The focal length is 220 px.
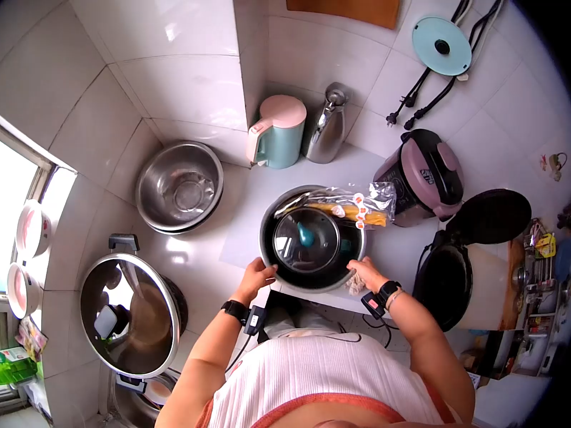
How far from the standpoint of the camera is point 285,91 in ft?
1.89

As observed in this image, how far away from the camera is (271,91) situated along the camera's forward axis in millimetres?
579

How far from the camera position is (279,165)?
74.4 centimetres

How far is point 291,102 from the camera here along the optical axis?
56.8 cm

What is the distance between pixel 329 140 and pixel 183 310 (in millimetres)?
703

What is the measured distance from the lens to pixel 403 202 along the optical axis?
0.56 meters

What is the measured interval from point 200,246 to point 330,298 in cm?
48.5

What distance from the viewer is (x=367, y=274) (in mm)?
525

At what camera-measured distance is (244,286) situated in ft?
1.56

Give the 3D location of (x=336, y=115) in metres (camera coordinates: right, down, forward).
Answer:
(0.154, -0.280, 0.574)

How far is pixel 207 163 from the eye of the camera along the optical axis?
733mm

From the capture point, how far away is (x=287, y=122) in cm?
55.4

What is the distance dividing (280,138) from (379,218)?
34.8 centimetres

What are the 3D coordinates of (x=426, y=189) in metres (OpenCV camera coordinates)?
(0.370, -0.064, 0.484)

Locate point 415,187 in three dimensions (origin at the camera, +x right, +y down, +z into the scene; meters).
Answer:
(0.343, -0.071, 0.501)
